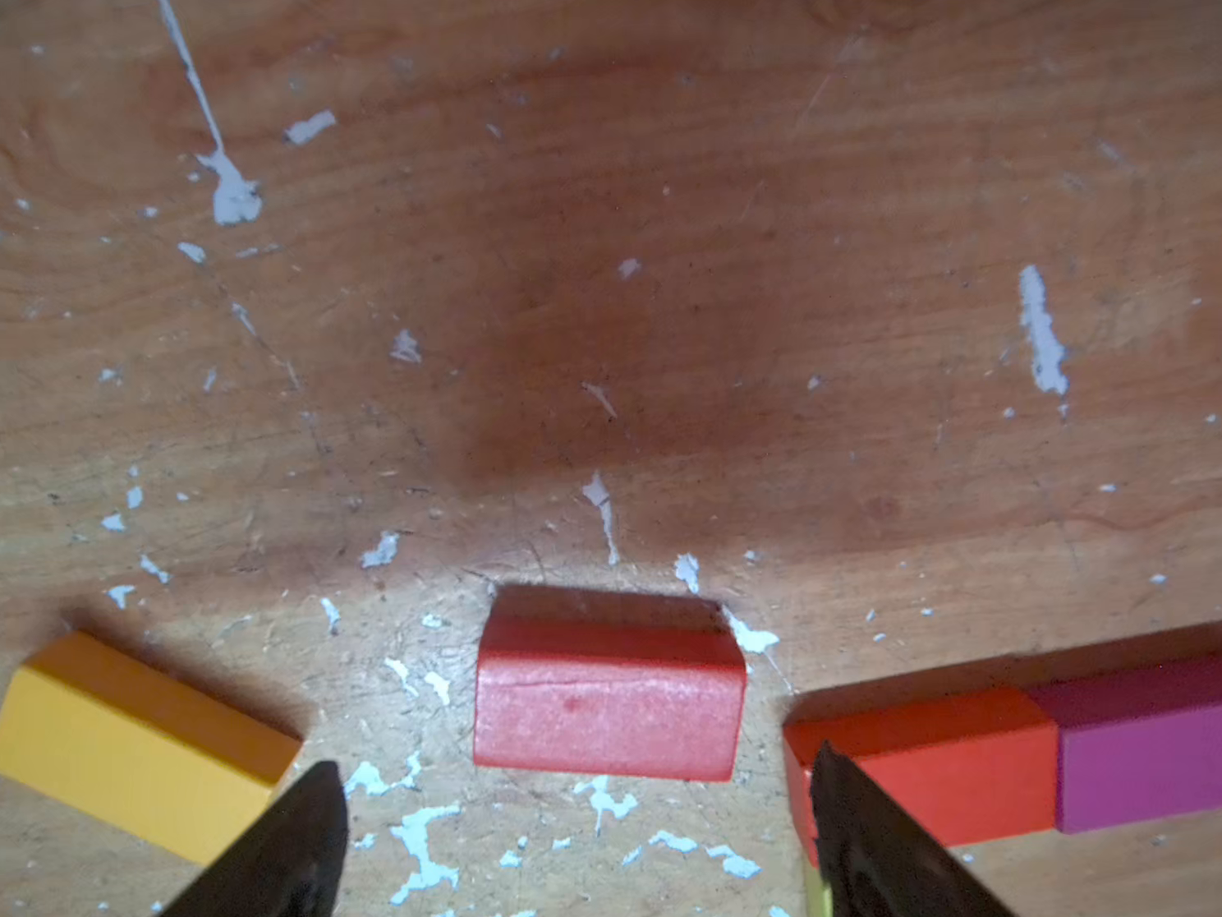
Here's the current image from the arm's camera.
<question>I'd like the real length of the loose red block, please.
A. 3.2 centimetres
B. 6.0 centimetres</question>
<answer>B</answer>
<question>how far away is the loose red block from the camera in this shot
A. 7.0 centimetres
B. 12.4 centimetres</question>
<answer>B</answer>
